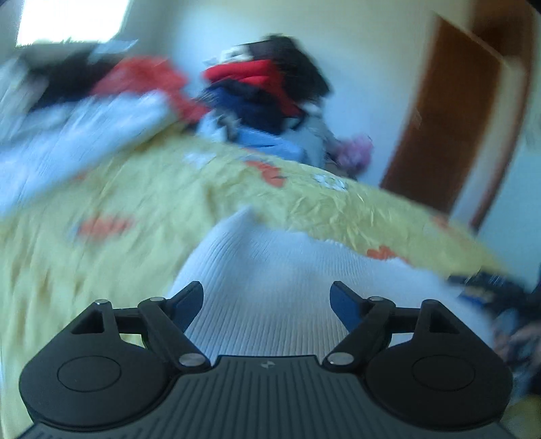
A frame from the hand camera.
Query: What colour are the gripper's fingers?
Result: The gripper's fingers are black.
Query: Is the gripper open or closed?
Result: The gripper is open.
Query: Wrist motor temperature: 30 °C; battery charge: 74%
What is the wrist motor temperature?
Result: 30 °C
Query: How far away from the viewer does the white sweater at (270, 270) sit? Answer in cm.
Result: 25.7
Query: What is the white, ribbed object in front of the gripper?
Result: It is a piece of clothing that looks like a knit sweater.
